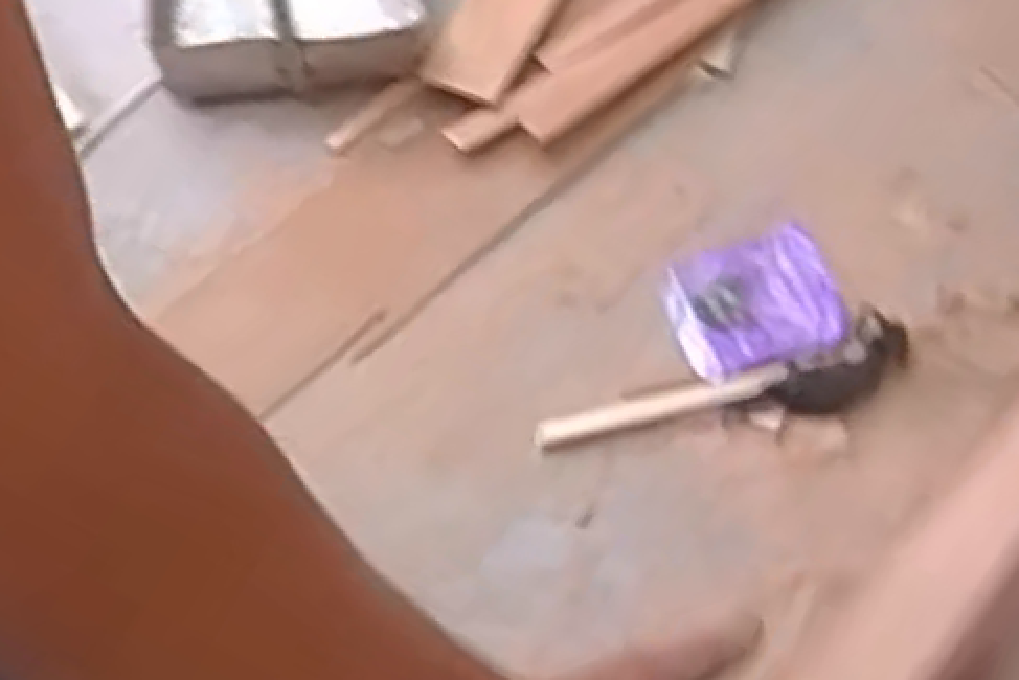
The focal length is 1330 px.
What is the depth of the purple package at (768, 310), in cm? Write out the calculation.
Opposite edges: (671, 332), (833, 275)
Actual span ~ 18.8 cm
Apparent span = sqrt((833 - 671)**2 + (332 - 275)**2) = 172 px
Distance from the camera = focal length * actual span / apparent span = 1330 * 18.8 / 172 = 145.4 cm
